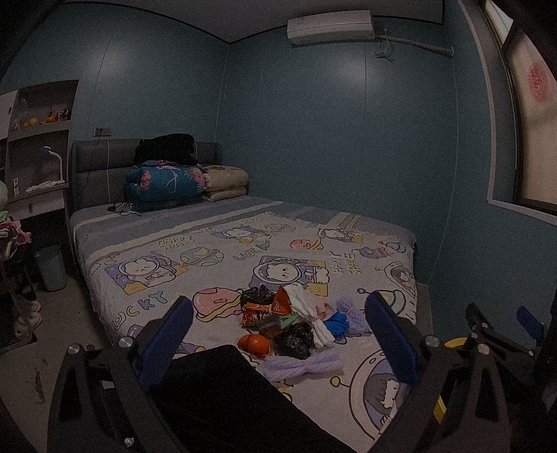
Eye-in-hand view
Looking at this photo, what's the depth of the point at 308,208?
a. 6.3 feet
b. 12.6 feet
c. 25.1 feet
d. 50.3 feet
a
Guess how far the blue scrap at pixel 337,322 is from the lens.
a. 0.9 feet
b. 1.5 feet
b
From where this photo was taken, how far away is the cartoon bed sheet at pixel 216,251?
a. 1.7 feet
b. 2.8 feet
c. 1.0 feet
b
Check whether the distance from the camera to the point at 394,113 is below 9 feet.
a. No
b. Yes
b
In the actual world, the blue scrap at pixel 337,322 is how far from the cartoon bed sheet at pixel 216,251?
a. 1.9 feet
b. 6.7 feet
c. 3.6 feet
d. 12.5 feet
a
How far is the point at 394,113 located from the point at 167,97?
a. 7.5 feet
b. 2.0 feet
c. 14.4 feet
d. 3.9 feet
a
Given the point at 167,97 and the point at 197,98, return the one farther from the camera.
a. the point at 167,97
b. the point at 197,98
b
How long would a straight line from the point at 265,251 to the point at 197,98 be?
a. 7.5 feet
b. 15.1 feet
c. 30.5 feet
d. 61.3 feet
a
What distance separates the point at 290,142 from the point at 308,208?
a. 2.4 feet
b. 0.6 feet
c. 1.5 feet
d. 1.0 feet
a
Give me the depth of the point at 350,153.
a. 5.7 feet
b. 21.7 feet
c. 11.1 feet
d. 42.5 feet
a
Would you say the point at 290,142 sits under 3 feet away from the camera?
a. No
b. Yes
a
